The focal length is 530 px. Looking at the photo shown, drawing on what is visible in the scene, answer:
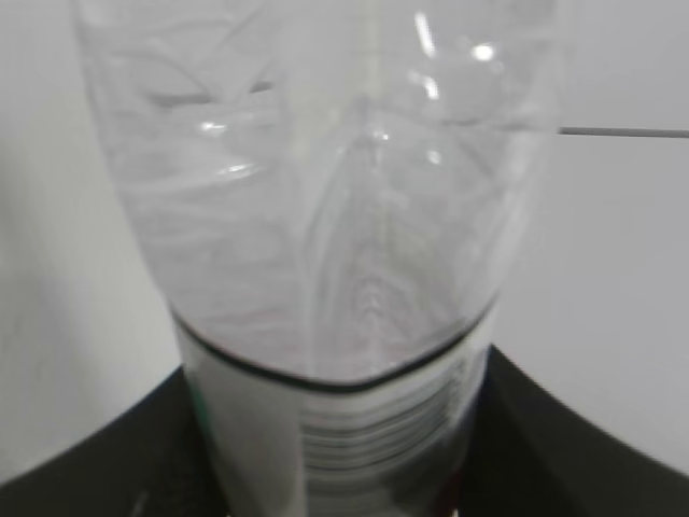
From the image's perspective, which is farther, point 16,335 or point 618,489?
point 16,335

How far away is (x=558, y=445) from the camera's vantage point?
70mm

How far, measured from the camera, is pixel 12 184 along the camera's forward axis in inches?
6.99

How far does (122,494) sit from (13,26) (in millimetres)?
173

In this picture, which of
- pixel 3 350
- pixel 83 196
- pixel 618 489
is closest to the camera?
pixel 618 489

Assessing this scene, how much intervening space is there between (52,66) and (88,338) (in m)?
0.108

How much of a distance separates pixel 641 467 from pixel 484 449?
0.086 feet

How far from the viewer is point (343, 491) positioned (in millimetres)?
74

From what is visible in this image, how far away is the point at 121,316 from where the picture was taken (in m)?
0.245

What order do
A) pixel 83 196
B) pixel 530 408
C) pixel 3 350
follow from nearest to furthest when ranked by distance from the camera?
1. pixel 530 408
2. pixel 3 350
3. pixel 83 196

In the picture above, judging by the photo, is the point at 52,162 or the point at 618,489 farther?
the point at 52,162

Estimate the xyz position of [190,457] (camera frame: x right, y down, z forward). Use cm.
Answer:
(-2.3, 3.2, 7.8)

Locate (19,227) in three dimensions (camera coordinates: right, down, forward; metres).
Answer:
(-0.111, -0.004, 0.181)

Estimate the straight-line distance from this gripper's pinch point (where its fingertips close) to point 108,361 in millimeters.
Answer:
157

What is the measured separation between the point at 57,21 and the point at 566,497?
222mm

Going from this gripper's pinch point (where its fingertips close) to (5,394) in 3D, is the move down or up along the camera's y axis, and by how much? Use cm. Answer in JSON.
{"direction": "down", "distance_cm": 2.5}

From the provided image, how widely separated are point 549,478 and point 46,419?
19.0 centimetres

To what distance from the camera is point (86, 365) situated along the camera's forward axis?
0.218 meters

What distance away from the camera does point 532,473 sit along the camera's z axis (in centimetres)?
6.6

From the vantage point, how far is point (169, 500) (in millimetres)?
69

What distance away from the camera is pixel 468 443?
0.094 m

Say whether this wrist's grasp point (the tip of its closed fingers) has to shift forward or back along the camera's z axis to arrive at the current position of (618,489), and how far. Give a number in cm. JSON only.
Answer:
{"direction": "back", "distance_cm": 6.1}

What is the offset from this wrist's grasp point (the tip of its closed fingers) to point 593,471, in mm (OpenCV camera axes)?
(31, 3, -57)

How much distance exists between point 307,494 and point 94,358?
18.1cm

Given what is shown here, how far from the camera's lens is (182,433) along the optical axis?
7.6 cm

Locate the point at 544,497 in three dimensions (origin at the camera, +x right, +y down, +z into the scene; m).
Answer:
(0.023, 0.030, 0.062)

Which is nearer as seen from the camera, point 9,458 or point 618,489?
point 618,489
